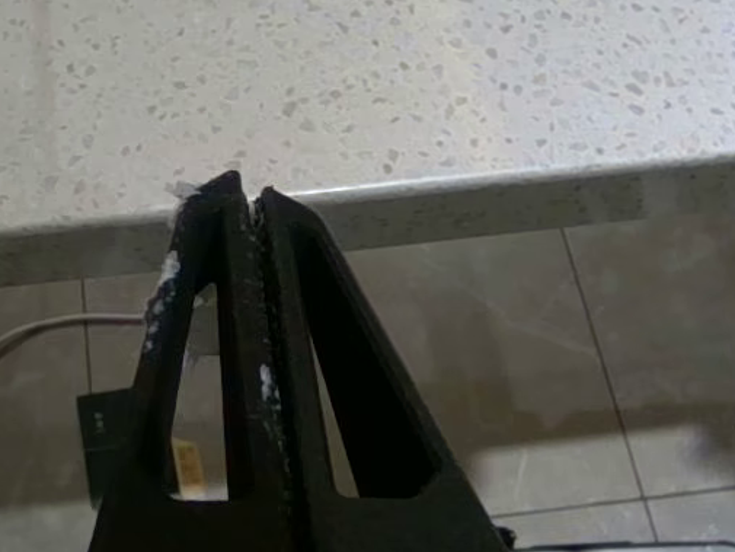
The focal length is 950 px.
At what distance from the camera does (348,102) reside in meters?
0.287

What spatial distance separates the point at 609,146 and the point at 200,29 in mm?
125

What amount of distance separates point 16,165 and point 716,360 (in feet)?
3.766

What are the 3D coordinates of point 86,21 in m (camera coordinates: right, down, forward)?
(-0.087, -0.079, 0.282)

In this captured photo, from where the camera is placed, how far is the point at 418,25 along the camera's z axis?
30.3 cm

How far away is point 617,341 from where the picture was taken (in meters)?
1.265

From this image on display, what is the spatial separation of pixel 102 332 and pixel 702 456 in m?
0.724

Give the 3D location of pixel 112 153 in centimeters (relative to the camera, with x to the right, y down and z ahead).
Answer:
(-7.4, -3.5, 26.6)

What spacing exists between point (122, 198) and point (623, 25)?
0.165 metres

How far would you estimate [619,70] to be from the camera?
1.014 ft

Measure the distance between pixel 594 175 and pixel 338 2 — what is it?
93mm

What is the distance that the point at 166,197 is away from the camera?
0.263 meters

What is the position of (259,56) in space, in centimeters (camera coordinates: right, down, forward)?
(-3.4, -6.7, 28.8)

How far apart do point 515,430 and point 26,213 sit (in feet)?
3.268

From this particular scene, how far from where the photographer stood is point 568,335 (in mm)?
1257

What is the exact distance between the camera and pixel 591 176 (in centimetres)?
29.5

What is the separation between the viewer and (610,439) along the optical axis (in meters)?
1.212

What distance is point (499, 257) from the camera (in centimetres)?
128.1
